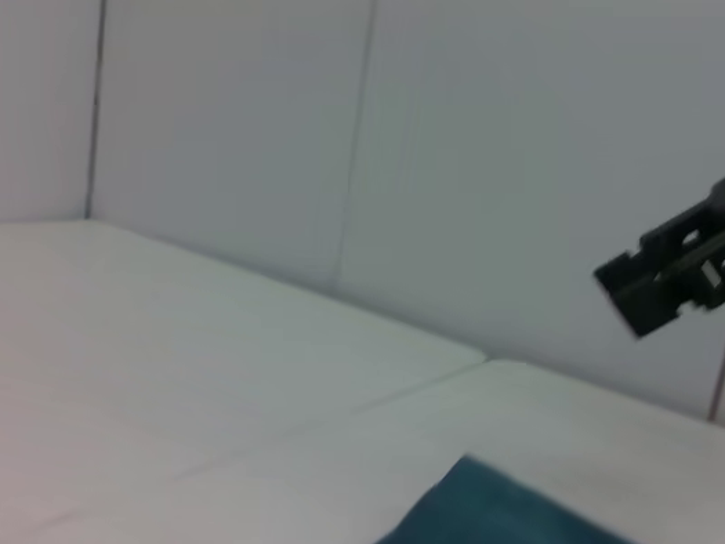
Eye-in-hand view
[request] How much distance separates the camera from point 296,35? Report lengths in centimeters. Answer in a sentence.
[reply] Point 296,35 sits 87.7 centimeters from the camera.
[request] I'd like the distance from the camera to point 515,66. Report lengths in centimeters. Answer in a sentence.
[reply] The depth of point 515,66 is 74.4 centimeters.
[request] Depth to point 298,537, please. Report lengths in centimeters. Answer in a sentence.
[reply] The depth of point 298,537 is 40.2 centimeters.
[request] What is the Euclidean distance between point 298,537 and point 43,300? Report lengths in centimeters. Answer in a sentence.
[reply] The distance of point 298,537 from point 43,300 is about 40.5 centimeters.
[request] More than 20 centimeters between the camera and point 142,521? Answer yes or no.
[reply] Yes
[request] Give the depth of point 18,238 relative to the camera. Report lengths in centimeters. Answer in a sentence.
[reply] The range from the camera to point 18,238 is 92.3 centimeters.
